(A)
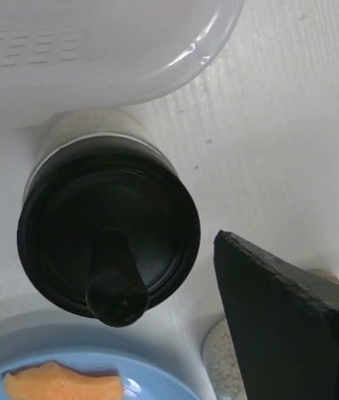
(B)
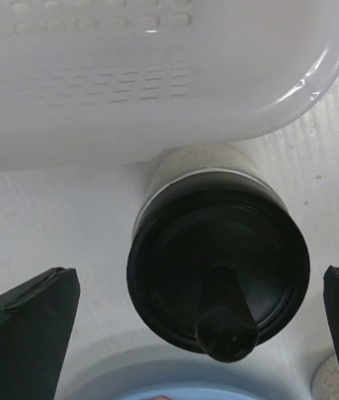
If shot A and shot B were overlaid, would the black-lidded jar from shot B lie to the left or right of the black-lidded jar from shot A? Right.
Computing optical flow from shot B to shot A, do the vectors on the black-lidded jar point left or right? Left.
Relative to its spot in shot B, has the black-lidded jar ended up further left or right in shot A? Left.
